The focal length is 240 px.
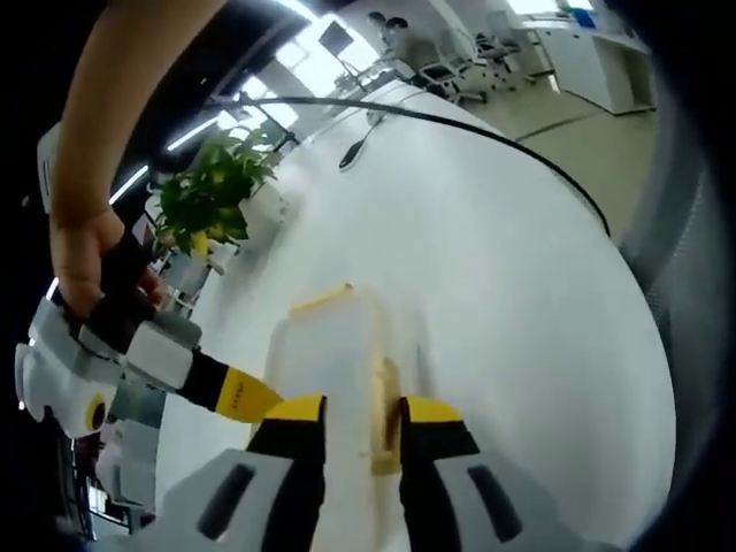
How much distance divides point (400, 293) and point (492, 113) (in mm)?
2580

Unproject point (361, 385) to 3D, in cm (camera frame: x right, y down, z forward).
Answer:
(-0.1, 8.8, 20.0)

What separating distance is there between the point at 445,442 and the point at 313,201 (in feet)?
1.786

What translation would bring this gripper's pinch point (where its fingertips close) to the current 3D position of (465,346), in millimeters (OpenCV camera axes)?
(79, -5, 43)

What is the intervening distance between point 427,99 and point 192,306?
3.085 metres

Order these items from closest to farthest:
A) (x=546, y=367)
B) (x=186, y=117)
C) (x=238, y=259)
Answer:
(x=546, y=367) → (x=238, y=259) → (x=186, y=117)

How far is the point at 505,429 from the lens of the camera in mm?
116

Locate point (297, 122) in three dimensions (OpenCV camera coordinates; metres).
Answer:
(-1.347, -3.346, 4.026)

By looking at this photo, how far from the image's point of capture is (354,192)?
42.2 centimetres

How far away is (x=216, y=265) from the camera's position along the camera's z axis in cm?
71.7

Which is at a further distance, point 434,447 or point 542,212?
point 542,212

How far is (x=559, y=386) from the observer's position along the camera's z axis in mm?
107

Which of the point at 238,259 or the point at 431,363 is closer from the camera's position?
the point at 431,363

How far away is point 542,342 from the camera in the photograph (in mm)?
130

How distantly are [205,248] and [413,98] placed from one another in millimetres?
749

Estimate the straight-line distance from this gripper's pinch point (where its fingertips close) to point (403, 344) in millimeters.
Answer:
87

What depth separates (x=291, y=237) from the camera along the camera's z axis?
49.4cm

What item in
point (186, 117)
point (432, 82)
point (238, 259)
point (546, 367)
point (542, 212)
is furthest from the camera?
point (186, 117)

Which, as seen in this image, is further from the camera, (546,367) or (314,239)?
(314,239)

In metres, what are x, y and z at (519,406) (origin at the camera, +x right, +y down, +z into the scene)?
(0.101, 0.078, 0.119)

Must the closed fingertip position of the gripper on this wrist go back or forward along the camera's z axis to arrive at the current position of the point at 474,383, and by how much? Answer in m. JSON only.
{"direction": "forward", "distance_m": 0.023}

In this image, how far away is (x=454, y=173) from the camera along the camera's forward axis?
0.280 metres

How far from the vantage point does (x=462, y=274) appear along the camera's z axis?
0.201 m

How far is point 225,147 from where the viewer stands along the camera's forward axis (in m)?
0.413

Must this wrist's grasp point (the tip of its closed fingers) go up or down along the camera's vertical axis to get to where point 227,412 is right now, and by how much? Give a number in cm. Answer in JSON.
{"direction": "down", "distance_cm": 4.3}

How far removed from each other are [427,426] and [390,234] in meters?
0.243

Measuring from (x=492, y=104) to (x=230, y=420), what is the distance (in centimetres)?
307.1
